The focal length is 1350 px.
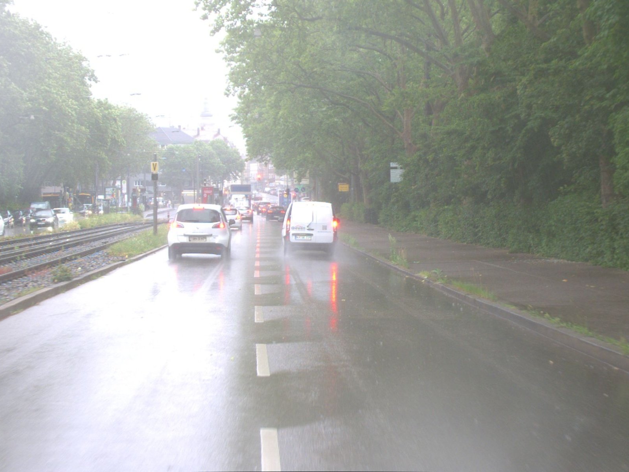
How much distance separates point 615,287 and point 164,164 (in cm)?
3261

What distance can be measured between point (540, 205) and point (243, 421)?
3352 cm

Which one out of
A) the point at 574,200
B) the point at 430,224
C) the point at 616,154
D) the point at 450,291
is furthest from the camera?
the point at 430,224

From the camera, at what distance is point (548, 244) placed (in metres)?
39.2

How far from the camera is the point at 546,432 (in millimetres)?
9532

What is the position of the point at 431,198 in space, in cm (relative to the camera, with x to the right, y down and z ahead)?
(571, -179, 6563)

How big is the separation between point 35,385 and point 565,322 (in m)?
7.61

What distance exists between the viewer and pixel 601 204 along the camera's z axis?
32.9 metres

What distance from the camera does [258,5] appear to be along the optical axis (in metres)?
54.7

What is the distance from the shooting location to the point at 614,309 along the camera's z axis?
1929 cm

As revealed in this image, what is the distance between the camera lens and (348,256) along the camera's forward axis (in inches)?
1680

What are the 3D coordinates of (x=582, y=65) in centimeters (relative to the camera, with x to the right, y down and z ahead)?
(577, -366, 2913)

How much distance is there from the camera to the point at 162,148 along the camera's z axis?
54.1 m

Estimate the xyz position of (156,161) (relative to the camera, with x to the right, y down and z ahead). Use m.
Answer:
(-6.38, -2.99, 54.17)

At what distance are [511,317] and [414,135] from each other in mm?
56933

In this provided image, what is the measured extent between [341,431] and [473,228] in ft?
139

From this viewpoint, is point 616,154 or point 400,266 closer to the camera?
point 616,154

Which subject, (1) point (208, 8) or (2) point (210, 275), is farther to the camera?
(1) point (208, 8)

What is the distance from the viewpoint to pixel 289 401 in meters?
10.8

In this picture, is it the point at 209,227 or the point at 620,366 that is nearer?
the point at 620,366

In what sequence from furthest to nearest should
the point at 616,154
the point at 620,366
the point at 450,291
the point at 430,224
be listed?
the point at 430,224 → the point at 616,154 → the point at 450,291 → the point at 620,366

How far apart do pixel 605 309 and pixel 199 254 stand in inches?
818

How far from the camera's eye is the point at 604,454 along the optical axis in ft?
28.3
